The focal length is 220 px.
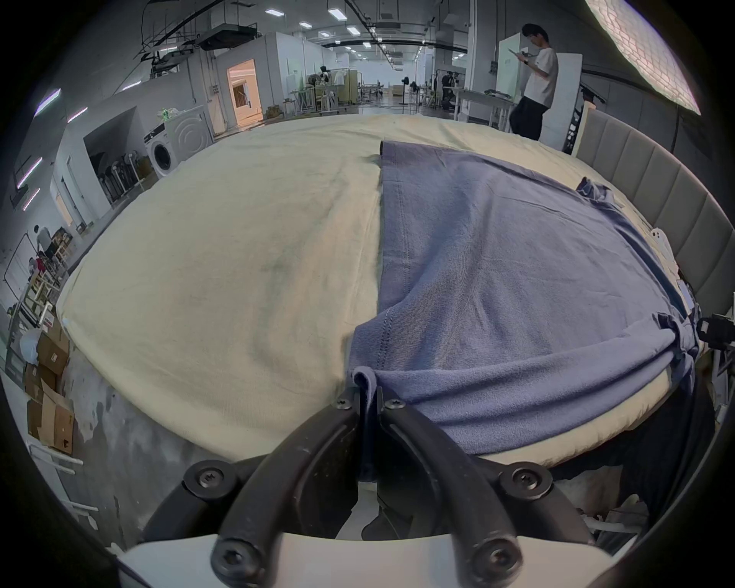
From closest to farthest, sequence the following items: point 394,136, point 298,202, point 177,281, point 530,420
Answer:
point 530,420, point 177,281, point 298,202, point 394,136

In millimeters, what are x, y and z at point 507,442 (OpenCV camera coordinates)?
(84, 89, 94)

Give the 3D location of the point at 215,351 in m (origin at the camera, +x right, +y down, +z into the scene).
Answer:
(-0.101, 0.037, 0.119)

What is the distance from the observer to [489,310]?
0.142m

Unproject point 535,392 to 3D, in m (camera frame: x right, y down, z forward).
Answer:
(0.108, 0.063, 0.104)

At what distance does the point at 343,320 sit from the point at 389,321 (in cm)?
2.9

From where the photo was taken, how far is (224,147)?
551 mm

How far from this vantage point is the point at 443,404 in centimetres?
10.6

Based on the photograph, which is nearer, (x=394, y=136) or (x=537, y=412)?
(x=537, y=412)

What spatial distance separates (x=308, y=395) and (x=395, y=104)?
21.686 ft

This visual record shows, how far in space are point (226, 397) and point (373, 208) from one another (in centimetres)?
20.3

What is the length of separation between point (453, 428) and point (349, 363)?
0.071m

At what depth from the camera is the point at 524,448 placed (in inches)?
3.60

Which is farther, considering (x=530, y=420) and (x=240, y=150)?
(x=240, y=150)

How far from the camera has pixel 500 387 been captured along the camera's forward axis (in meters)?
0.108

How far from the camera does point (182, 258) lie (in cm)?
17.6

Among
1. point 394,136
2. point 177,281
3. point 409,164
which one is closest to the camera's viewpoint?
point 177,281

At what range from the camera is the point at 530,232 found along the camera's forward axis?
194mm

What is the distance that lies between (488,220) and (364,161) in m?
0.208

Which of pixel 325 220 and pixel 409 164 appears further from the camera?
pixel 409 164

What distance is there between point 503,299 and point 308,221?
185 millimetres

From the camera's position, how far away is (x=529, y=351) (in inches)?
4.85

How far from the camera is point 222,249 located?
0.588 feet
